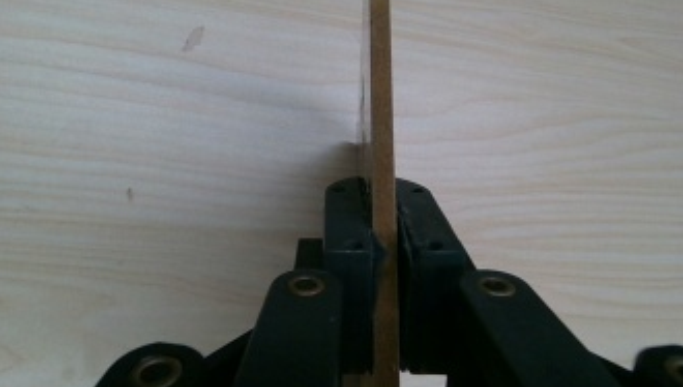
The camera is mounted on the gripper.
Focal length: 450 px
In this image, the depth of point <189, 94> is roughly 20.9 centimeters.
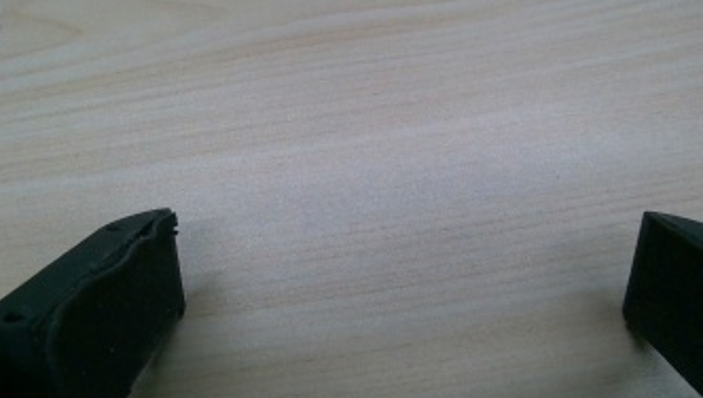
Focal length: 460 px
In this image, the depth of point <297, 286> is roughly 10.2 centimeters.
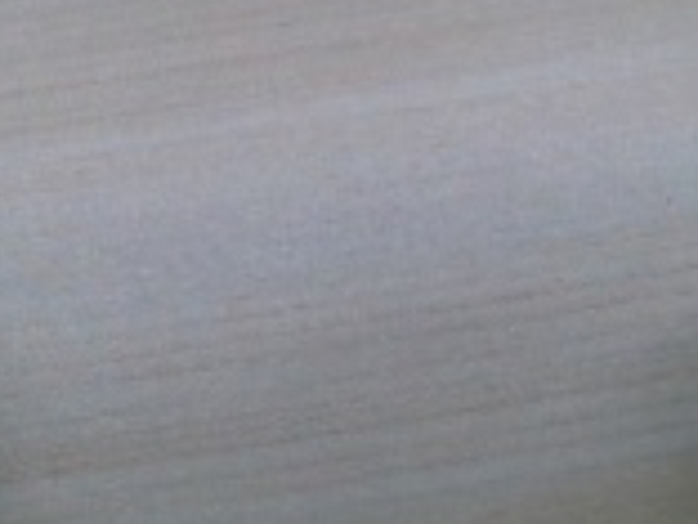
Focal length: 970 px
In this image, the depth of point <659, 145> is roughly 12.0 centimeters.
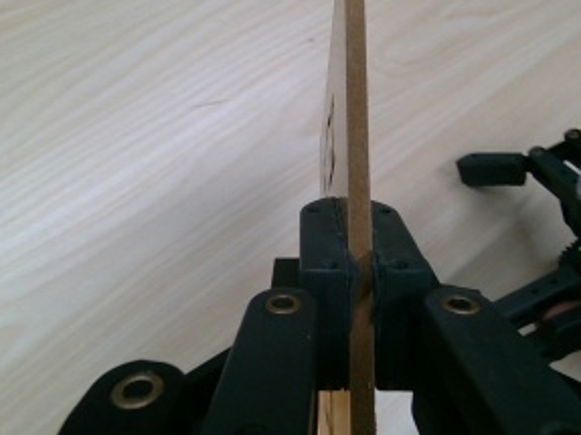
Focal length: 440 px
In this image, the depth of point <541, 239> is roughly 29.3 centimeters.
